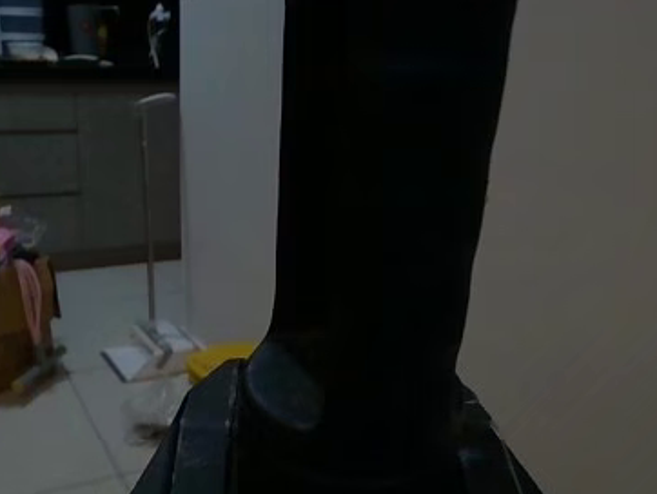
Input: The point at 24,260 and the point at 496,68: which one is nearer to the camera?
Output: The point at 496,68, it seems.
Input: The point at 195,458 and the point at 19,269: which one is nearer to the camera?
Output: The point at 195,458, it seems.
Input: The point at 4,233 and the point at 440,60: which one is nearer to the camera?
Output: The point at 440,60, it seems.
Input: distance camera the point at 483,462
Output: The camera is 81 mm from the point at 483,462.
